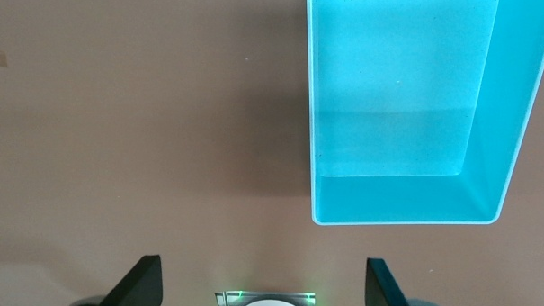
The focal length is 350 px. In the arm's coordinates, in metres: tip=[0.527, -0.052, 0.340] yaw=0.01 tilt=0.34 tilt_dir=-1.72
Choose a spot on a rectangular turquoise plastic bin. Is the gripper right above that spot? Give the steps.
Rectangular turquoise plastic bin: at (430, 41)
Where the gripper would land: (292, 73)
Offset right in the image ≈ 0.176 m
Offset up in the image ≈ 0.042 m
Image right, in the arm's axes = (cos(yaw), sin(yaw)) = (cos(0.01), sin(0.01)) = (1.000, 0.010)
Image up, in the arm's axes = (-sin(yaw), cos(yaw)) = (-0.010, 1.000)
Move = offset right · image right + offset up · image up = 0.176 · (1.000, 0.010) + 0.042 · (-0.010, 1.000) = (0.176, 0.044) m
New position = tip + move = (0.527, -0.052) + (0.176, 0.044) = (0.703, -0.008) m
Length of the move = √(0.176² + 0.044²) = 0.181 m
Lined up (within 0.02 m)? 0.181 ≥ 0.02, so no
